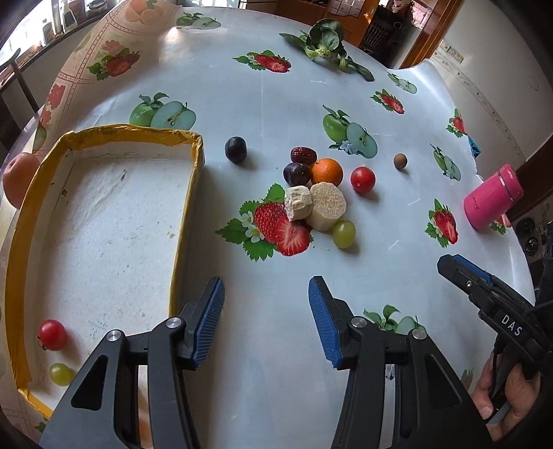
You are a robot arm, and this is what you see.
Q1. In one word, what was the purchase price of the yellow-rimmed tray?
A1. Indeterminable.

Q2. What's the distance from my viewpoint to the bare tablecloth at pixel (x=397, y=242)? Tell me briefly.
A2. Approximately 212 millimetres.

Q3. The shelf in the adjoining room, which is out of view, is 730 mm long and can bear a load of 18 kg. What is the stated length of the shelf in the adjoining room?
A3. 730 mm.

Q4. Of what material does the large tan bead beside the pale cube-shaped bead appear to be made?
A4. The large tan bead appears to be made of wood.

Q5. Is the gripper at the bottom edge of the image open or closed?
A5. The gripper is open.

